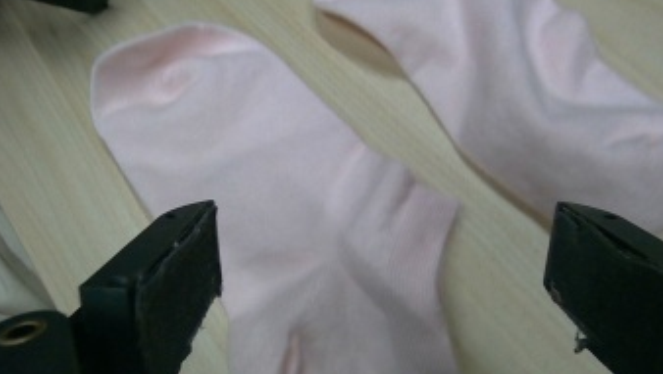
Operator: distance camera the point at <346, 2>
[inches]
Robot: about 7.3 inches
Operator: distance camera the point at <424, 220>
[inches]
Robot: about 6.0 inches
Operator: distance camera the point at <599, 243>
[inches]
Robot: about 3.0 inches
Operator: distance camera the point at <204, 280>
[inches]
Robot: about 3.5 inches
